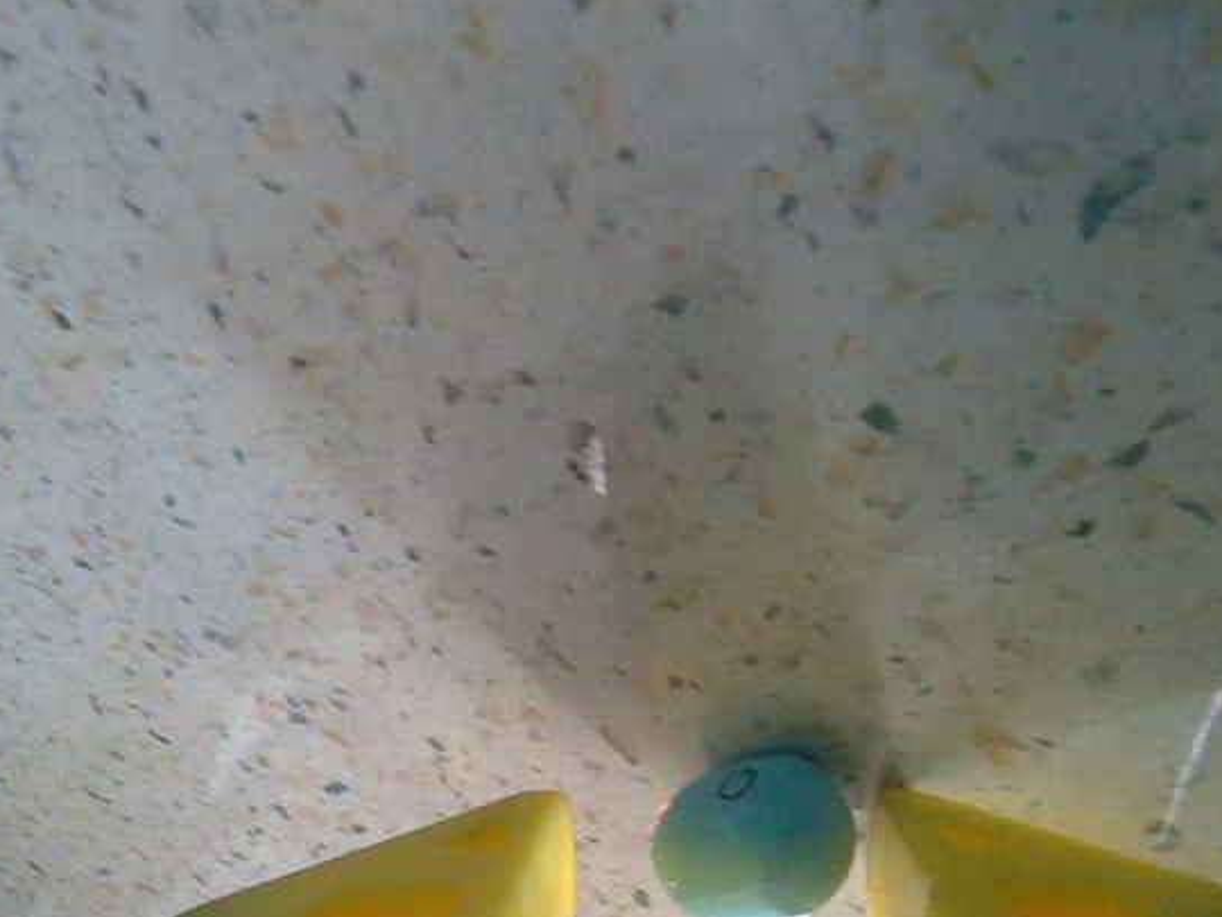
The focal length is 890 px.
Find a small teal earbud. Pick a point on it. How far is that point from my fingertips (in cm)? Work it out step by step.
Where the fingertips would meet: pixel (720, 836), depth ≈ 9.3 cm
Small teal earbud: pixel (752, 838), depth ≈ 8.4 cm
Forward = object depth - fingertip depth = 8.4 - 9.3 = -0.9 cm
Right of the fingertips ≈ 0.3 cm
Down from the fingertips ≈ -0.3 cm
Straight-line distance = sqrt(forward^2 + right^2 + down^2) = sqrt((-0.9)^2 + 0.3^2 + (-0.3)^2) = 1.0 cm
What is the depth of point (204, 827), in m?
0.153
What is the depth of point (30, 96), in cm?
7.6
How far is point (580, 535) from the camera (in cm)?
8.3
